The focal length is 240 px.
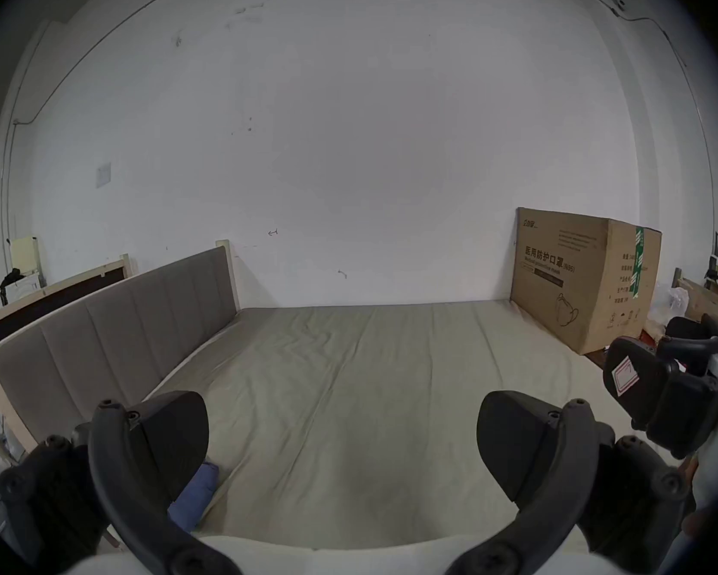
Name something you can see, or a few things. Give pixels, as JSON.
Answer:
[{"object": "blue cloth", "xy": [193, 497]}]

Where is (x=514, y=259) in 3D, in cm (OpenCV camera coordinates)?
(83.7, -14.5, 114.5)

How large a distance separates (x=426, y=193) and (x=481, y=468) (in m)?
1.050

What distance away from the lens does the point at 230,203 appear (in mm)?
1072

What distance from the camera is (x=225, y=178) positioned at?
1032mm

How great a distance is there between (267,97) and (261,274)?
2.984 feet

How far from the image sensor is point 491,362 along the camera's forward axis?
704 millimetres

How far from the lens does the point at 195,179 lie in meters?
1.026

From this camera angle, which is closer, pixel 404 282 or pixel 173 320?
pixel 173 320

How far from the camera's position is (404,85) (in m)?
0.870

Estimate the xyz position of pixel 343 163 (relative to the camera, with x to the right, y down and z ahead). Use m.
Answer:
(-0.063, -0.563, 1.014)

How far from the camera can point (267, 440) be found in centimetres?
46.1

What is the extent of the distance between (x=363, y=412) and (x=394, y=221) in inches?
32.79

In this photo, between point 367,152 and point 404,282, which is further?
point 404,282

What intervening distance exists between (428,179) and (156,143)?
1559 mm

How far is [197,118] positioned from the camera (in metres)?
0.911

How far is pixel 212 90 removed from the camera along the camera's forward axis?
0.859 meters
